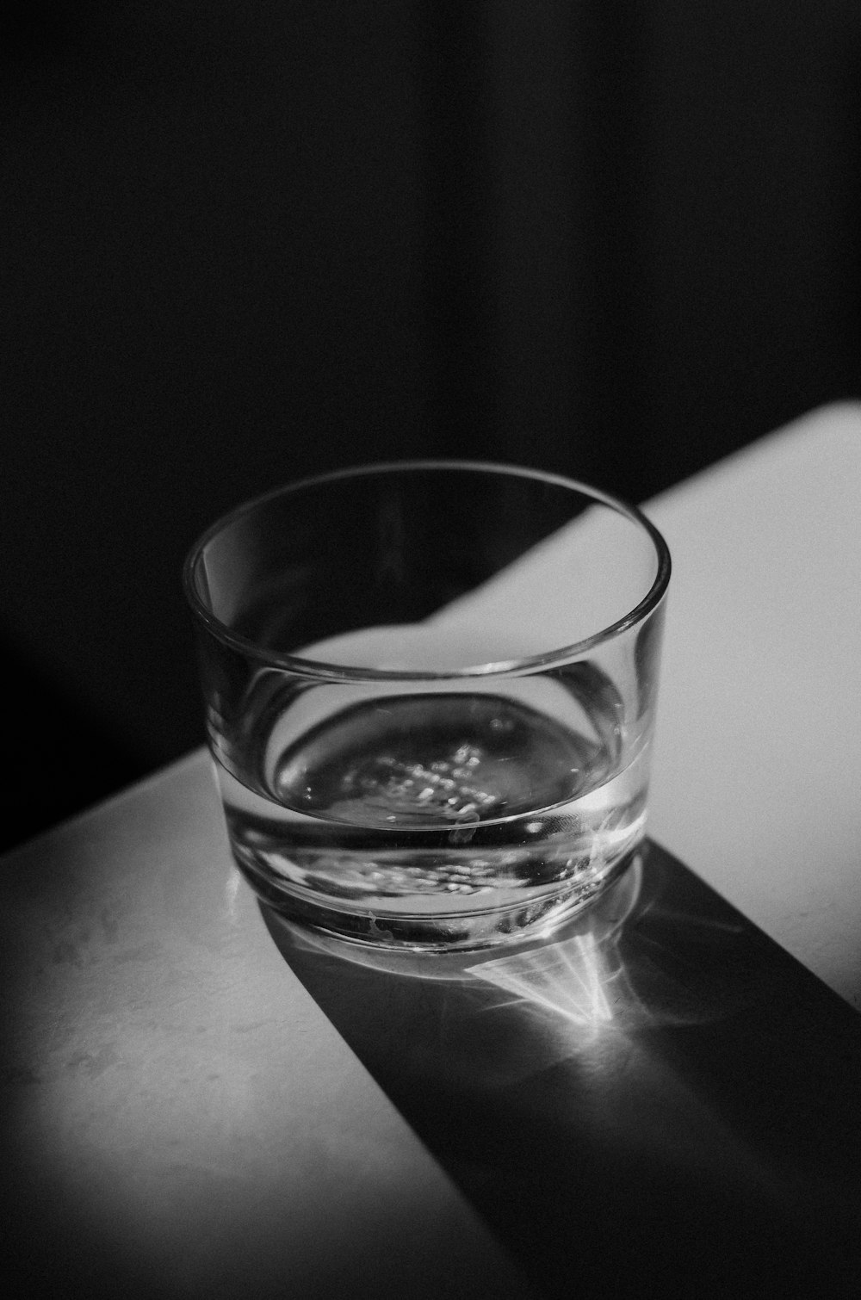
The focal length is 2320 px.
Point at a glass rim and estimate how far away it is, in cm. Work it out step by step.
Location: (412, 672)
Opposite edges: (186, 594), (670, 567)
Size in pixels = sqrt((670 - 186)^2 + (594 - 567)^2) = 485 px
Actual size: about 8.4 cm
Depth = focal length * actual size / size in pixels = 2320 * 8.4 / 485 = 40.2 cm
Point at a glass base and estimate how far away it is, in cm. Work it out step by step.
Location: (436, 925)
Opposite edges: (268, 905), (603, 894)
Size in pixels = sqrt((603 - 268)^2 + (905 - 894)^2) = 335 px
Actual size: about 6.0 cm
Depth = focal length * actual size / size in pixels = 2320 * 6.0 / 335 = 41.6 cm
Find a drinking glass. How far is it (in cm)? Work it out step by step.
Location: (430, 698)
Opposite edges: (425, 464), (433, 948)
Size in pixels = sqrt((433 - 425)^2 + (948 - 464)^2) = 484 px
Actual size: about 9.3 cm
Depth = focal length * actual size / size in pixels = 2320 * 9.3 / 484 = 44.6 cm
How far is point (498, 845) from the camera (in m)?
0.399
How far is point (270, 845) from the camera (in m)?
0.414
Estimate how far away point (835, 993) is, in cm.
40.4
